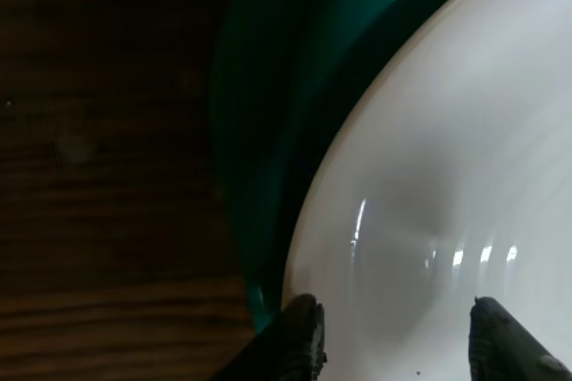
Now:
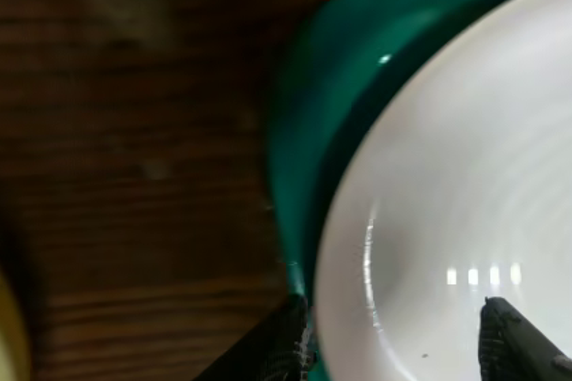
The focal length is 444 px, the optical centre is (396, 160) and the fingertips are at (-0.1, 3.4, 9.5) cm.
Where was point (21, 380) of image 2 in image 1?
out of view
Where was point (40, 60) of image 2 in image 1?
out of view
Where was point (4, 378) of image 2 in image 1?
out of view
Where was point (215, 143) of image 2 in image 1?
[151, 114]
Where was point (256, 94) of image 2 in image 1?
[203, 50]
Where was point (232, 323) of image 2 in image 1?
[186, 335]
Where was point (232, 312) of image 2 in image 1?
[186, 322]
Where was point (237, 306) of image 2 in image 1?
[192, 316]
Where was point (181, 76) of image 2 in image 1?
[103, 24]
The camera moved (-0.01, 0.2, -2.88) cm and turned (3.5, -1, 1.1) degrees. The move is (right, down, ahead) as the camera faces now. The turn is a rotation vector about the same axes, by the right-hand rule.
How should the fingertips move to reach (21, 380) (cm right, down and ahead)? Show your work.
Match in image 1: out of view, so can't triangulate
Depth by eye ~ 12.9 cm
Right of the camera ~ -11.1 cm
Down from the camera ~ 6.5 cm
From the fingertips = (right, down, depth) - fingertips = (-11.1, 6.5, 12.9) - (-0.1, 3.4, 9.5) = (-11.0, 3.1, 3.4) cm
Between the fingers? no
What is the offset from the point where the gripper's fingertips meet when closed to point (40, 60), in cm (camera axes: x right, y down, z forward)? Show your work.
Match in image 1: out of view, so can't triangulate
Depth by eye ~ 11.5 cm
Right of the camera ~ -9.4 cm
Down from the camera ~ -2.6 cm
From the fingertips = (right, down, depth) - fingertips = (-9.4, -2.6, 11.5) - (-0.1, 3.4, 9.5) = (-9.3, -6.0, 2.0) cm
Between the fingers? no
